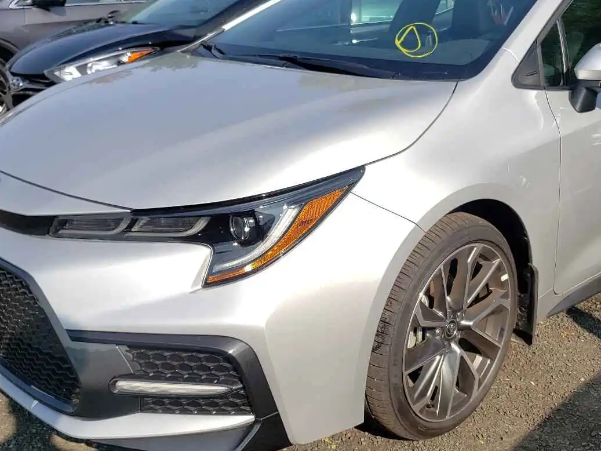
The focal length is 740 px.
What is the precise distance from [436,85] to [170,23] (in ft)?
14.0

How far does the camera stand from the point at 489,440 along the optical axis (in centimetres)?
256

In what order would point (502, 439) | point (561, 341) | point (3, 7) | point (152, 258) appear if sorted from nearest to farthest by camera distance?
point (152, 258) < point (502, 439) < point (561, 341) < point (3, 7)

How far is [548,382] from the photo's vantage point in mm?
2910

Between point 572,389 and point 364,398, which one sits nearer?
point 364,398

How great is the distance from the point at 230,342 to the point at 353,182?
1.80 feet

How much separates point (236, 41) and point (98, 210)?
4.92 feet

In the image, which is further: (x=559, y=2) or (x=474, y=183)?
(x=559, y=2)

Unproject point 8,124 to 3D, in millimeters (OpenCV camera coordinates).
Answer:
(-1034, -361, 2716)

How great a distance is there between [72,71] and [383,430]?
426 cm

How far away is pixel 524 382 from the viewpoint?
291cm

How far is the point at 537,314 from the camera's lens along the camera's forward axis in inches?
107

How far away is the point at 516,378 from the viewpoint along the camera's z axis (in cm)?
294

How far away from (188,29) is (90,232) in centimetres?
430

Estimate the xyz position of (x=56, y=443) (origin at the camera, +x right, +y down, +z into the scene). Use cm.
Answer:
(-82, 73, 259)

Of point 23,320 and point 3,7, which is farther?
point 3,7

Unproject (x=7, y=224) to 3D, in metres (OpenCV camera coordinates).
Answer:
(-0.84, -0.01, 2.21)

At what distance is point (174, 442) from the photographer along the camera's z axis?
6.63 ft

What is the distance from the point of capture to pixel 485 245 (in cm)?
244

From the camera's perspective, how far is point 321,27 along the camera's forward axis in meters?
3.21

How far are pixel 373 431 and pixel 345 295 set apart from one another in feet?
1.99

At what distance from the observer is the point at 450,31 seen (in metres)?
2.87

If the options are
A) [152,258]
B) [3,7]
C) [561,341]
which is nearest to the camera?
[152,258]
